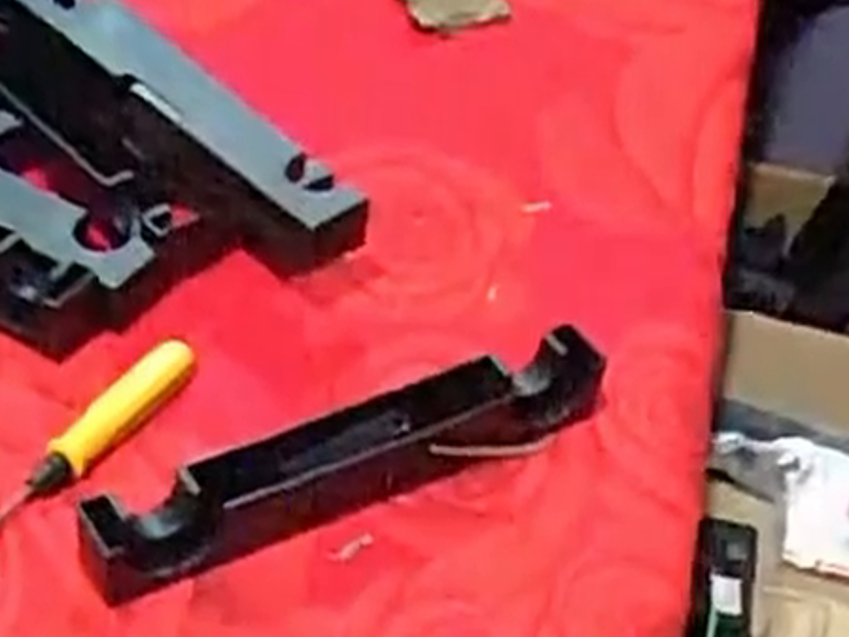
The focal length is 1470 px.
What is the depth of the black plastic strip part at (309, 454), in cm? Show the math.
Edge pixels: (83, 557), (605, 368)
Real size: about 19.1 cm
Size in pixels = sqrt((605 - 83)^2 + (557 - 368)^2) = 555 px
Distance = focal length * real size / size in pixels = 1470 * 19.1 / 555 = 50.6 cm
